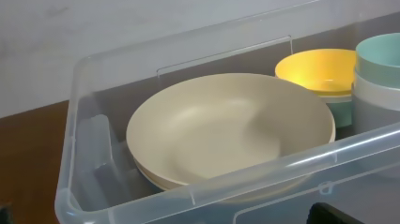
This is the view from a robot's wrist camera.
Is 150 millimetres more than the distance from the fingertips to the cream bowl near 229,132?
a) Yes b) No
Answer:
b
